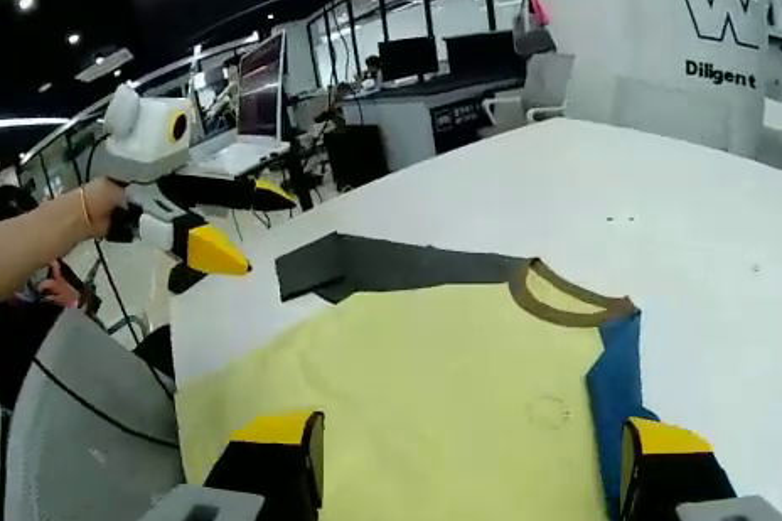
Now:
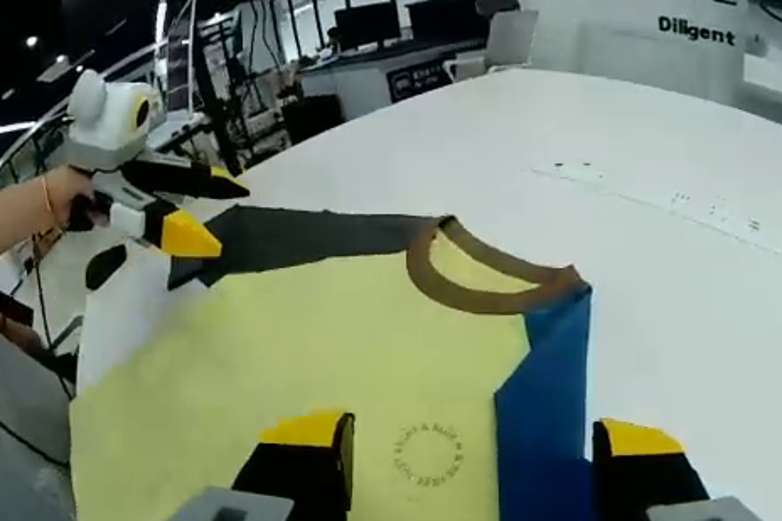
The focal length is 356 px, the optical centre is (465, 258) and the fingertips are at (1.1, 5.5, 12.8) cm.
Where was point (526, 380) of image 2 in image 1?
[603, 372]
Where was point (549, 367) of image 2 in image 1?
[617, 361]
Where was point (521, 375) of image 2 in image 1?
[599, 368]
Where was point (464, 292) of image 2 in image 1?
[554, 312]
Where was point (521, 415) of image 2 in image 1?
[603, 397]
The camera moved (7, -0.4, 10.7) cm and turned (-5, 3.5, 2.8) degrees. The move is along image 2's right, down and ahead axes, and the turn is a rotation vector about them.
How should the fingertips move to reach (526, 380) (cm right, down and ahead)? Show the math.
In image 1: (603, 372)
Lens distortion: too large to triangulate
Depth by eye ~ 17.8 cm
Right of the camera ~ 3.2 cm
Down from the camera ~ 6.4 cm
Offset = (right, down, depth) - fingertips = (3.2, 6.4, 17.8) - (1.1, 5.5, 12.8) = (2.1, 0.9, 5.0) cm
Between the fingers? no
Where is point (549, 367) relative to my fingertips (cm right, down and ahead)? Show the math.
In image 1: (617, 361)
Lens distortion: too large to triangulate
Depth by eye ~ 18.2 cm
Right of the camera ~ 4.5 cm
Down from the camera ~ 5.9 cm
Offset = (right, down, depth) - fingertips = (4.5, 5.9, 18.2) - (1.1, 5.5, 12.8) = (3.4, 0.4, 5.4) cm
Between the fingers? no
